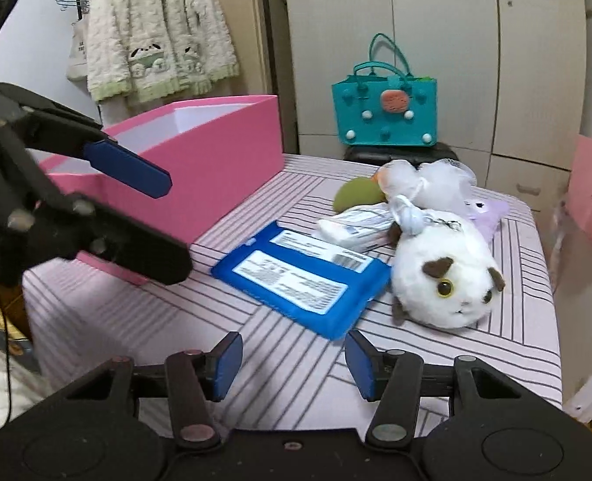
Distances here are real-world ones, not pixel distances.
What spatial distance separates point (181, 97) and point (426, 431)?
1196 mm

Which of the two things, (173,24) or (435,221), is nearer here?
(435,221)

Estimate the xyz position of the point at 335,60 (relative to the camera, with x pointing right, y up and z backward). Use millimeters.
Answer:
(132, 608, -975)

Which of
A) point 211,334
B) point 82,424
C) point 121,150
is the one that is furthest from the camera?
point 211,334

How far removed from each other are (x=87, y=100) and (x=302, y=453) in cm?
172.7

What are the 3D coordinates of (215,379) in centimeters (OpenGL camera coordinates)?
(-2.5, -4.3, -9.3)

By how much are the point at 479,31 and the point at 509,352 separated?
103.6 cm

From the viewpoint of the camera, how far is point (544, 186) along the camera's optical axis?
3.066 ft

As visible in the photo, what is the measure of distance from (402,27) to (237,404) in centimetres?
109.8

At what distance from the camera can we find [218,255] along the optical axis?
0.301 meters

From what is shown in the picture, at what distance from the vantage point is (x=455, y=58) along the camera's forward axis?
838 millimetres

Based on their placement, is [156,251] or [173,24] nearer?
[156,251]

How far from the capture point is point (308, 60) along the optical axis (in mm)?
1003

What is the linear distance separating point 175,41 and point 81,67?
1.861 feet

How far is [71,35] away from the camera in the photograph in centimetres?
101.6

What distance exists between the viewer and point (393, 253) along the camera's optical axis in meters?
0.288

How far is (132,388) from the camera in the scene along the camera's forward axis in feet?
0.238

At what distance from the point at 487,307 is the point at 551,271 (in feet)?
3.549

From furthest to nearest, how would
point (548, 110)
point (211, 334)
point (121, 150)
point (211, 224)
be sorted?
point (548, 110), point (211, 224), point (211, 334), point (121, 150)

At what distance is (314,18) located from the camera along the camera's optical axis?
910mm

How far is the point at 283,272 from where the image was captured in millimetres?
251

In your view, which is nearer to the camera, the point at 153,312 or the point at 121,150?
the point at 121,150

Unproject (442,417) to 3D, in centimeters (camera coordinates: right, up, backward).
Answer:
(8.4, -9.8, -15.1)
